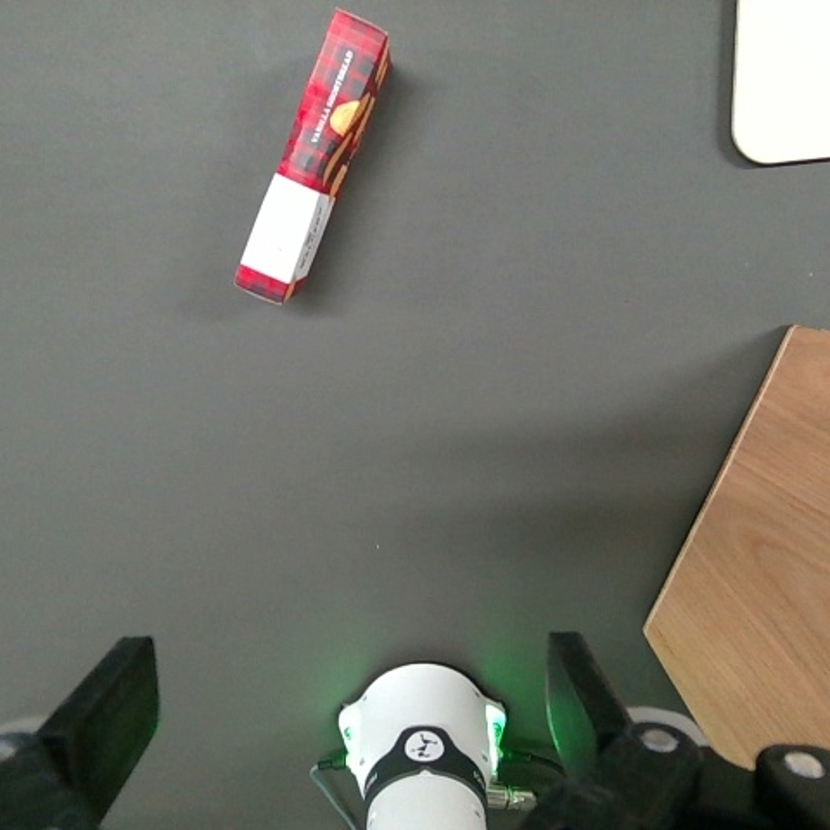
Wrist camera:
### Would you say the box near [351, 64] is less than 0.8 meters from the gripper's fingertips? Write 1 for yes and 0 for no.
1

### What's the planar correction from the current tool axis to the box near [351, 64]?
left: 0.018 meters, up: 0.253 meters

